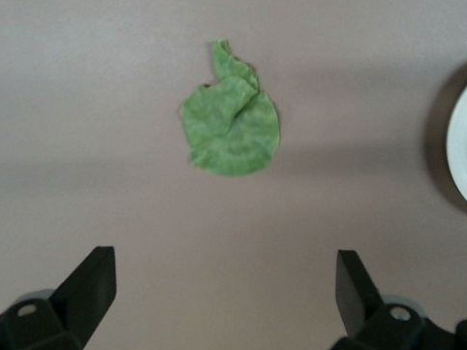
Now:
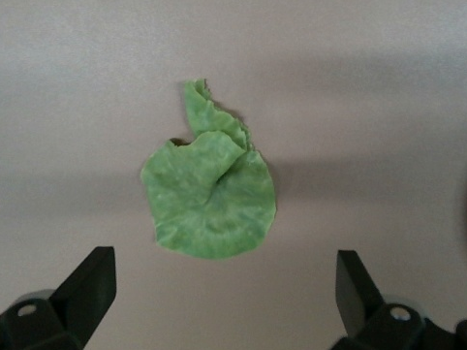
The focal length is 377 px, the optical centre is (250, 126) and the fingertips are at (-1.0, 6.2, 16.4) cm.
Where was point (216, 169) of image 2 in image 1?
[236, 104]
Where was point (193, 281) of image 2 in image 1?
[217, 194]
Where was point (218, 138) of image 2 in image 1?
[237, 81]
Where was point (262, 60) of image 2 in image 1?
[269, 26]
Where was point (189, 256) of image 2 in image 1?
[215, 174]
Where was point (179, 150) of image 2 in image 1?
[208, 90]
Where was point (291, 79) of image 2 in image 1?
[290, 40]
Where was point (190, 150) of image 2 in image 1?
[216, 90]
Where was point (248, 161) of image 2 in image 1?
[259, 100]
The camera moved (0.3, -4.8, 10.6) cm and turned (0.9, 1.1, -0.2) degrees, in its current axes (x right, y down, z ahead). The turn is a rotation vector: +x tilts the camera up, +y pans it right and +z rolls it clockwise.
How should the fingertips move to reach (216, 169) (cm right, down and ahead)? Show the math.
In image 1: (236, 104)
Lens distortion: small
Corrected for the turn = (236, 104) rotated by (-0.9, -1.1, 0.2) degrees = (229, 110)
Disparity in y = 110 - 169 = -59 px
Pixels from centre = 110 - 126 = -16 px
Depth = (focal length * move down - pixels from centre * move ahead) / disparity = (377 * (-4.8) - (-16) * 10.6) / (-59) = (-1809.6 - (-169.6)) / (-59) = -1640 / (-59) = 27.8 cm
Right of the camera = (x - centre x) * depth / focal length = (216 - 250) * 27.8 / 377 = -2.5 cm
Down from the camera = (y - centre y) * depth / focal length = (169 - 126) * 27.8 / 377 = 3.2 cm
From the fingertips = (right, down, depth) - fingertips = (-2.5, 3.2, 27.8) - (-1.0, 6.2, 16.4) = (-1.5, -3.0, 11.4) cm
Between the fingers? no
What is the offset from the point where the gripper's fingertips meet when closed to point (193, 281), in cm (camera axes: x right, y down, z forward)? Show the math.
In image 1: (217, 194)
Lens distortion: small
Corrected for the turn = (217, 194) rotated by (-0.9, -1.1, 0.2) degrees = (209, 200)
Disparity in y = 200 - 281 = -81 px
Pixels from centre = 200 - 126 = 74 px
Depth = (focal length * move down - pixels from centre * move ahead) / disparity = (377 * (-4.8) - 74 * 10.6) / (-81) = (-1809.6 - 784.4) / (-81) = -2594 / (-81) = 32.0 cm
Right of the camera: about -4.9 cm
Down from the camera: about 13.3 cm
From the fingertips = (right, down, depth) - fingertips = (-4.9, 13.3, 32.0) - (-1.0, 6.2, 16.4) = (-3.9, 7.1, 15.6) cm
Between the fingers? no
